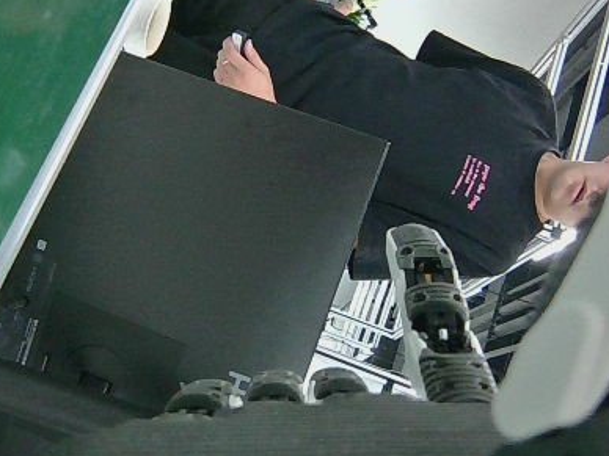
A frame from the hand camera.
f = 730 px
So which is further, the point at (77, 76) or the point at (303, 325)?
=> the point at (303, 325)
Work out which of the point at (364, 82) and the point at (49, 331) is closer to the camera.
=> the point at (49, 331)
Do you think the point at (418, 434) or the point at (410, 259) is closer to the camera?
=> the point at (418, 434)
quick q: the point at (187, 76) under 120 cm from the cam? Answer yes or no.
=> yes
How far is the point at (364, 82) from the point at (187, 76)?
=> 82.6 cm
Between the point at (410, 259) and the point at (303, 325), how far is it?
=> 36.8 cm
